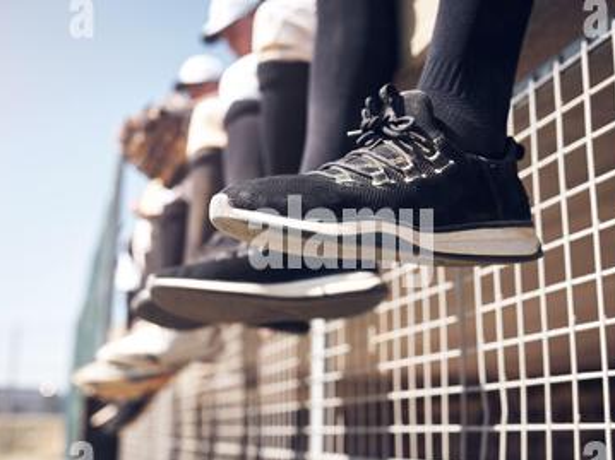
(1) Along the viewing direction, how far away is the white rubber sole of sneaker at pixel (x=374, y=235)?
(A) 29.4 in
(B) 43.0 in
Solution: (B) 43.0 in
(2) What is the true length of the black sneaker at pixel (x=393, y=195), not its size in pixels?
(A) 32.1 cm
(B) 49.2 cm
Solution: (A) 32.1 cm
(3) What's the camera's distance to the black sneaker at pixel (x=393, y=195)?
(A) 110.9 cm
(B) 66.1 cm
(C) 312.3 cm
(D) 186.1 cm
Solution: (A) 110.9 cm
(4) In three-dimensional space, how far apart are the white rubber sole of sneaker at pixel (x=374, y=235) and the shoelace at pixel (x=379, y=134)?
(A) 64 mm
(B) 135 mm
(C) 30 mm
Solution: (B) 135 mm
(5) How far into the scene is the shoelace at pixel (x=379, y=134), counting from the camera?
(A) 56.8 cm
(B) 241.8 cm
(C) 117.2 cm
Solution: (C) 117.2 cm
